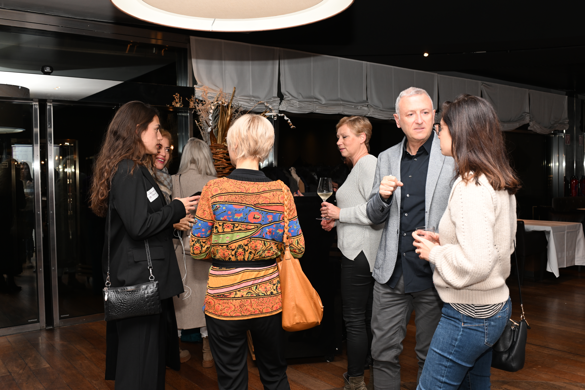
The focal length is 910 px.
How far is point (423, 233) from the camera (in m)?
3.36
